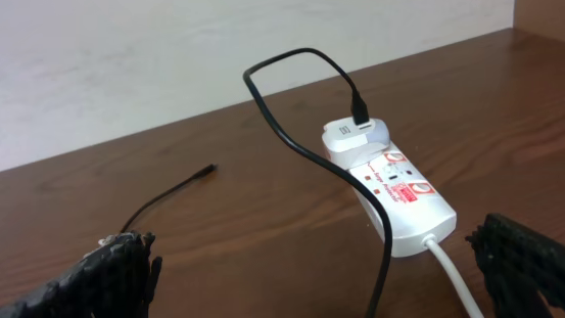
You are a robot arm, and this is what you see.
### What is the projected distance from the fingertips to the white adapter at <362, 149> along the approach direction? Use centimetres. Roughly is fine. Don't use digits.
twenty-three centimetres

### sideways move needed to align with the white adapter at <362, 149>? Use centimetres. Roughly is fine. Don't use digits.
six centimetres right

